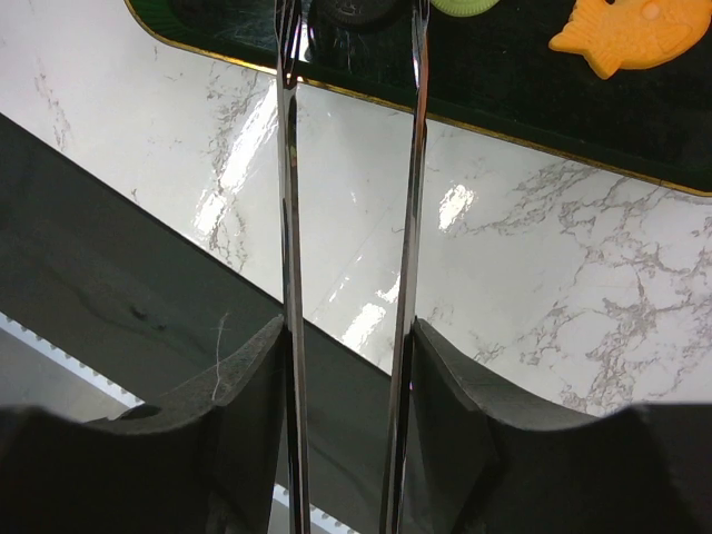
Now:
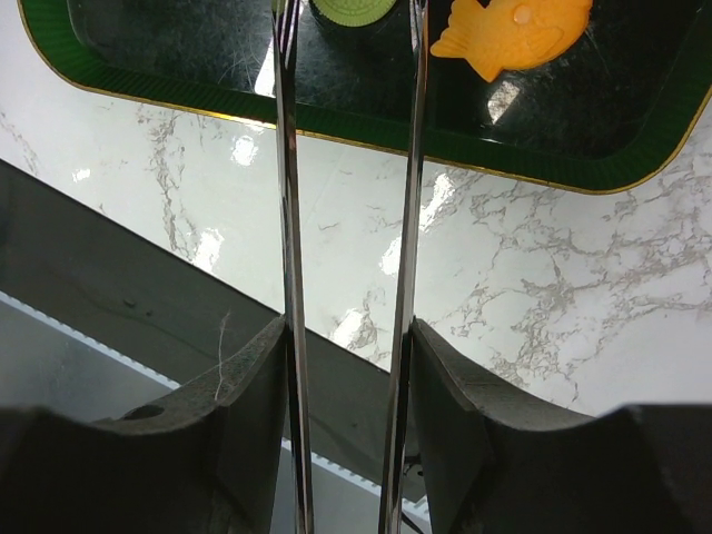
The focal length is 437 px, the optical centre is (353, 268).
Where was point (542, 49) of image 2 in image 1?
[668, 44]
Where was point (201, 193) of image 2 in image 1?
[263, 182]
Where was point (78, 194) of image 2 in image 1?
[108, 175]
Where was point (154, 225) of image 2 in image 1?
[194, 218]
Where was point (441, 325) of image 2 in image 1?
[510, 350]
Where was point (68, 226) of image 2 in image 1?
[86, 213]
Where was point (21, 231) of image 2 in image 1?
[22, 217]
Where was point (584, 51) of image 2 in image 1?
[692, 60]
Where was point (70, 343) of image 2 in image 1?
[44, 365]
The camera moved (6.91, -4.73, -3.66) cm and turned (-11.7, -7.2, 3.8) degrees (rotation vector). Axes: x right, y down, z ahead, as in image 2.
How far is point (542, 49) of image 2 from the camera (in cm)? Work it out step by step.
Same point in image 1: (668, 44)
Lens distortion: small
Without the rotation = (668, 44) rotated by (11.7, 7.2, -3.8) degrees = (799, -152)
Shift in x = 799 - 542 = 257 px
Pixels from centre = 799 - 353 = 446 px
Depth = (focal length * move right - pixels from centre * move ahead) / shift = (437 * 6.91 - 446 * (-3.66)) / 257 = (3019.67 - (-1632.36)) / 257 = 4652.03 / 257 = 18.1 cm
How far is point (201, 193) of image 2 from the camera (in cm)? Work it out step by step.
Same point in image 1: (263, 182)
Lens distortion: small
Without the rotation = (263, 182) rotated by (11.7, 7.2, -3.8) degrees = (307, 91)
Shift in x = 307 - 201 = 106 px
Pixels from centre = 307 - 353 = -46 px
Depth = (focal length * move right - pixels from centre * move ahead) / shift = (437 * 6.91 - (-46) * (-3.66)) / 106 = (3019.67 - 168.36) / 106 = 2851.31 / 106 = 26.9 cm
